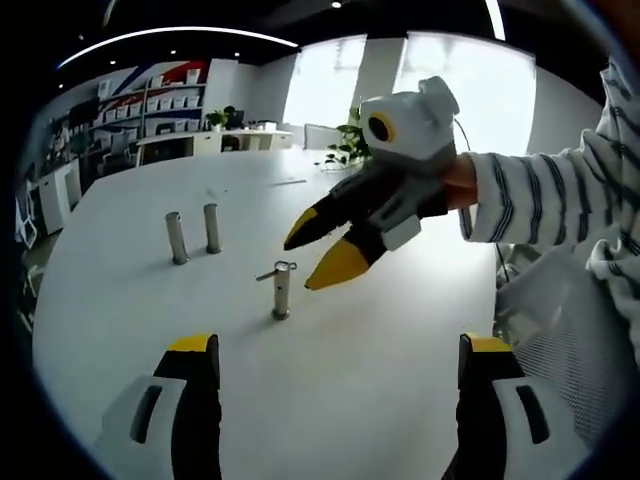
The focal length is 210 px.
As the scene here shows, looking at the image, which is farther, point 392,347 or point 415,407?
point 392,347

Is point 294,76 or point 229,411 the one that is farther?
point 294,76

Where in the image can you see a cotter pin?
(268, 273)

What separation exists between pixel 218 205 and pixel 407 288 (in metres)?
0.383

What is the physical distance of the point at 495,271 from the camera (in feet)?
1.246

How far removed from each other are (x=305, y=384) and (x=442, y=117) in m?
0.240

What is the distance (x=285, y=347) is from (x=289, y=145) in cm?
345.4

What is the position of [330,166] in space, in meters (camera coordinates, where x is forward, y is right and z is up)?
(0.906, -0.020, 0.352)

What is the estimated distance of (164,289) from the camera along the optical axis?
182 millimetres

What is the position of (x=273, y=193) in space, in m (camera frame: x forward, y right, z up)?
(0.485, -0.148, 0.124)

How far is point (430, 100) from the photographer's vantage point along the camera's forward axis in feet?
0.405

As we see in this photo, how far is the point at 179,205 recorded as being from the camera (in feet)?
1.156

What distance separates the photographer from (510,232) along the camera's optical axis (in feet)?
0.546

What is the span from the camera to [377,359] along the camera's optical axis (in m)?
0.178

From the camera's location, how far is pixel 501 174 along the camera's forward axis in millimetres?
157

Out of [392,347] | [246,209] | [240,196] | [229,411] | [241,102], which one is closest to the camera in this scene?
[229,411]

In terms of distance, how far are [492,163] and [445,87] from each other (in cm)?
9.7

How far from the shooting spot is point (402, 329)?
0.215 m
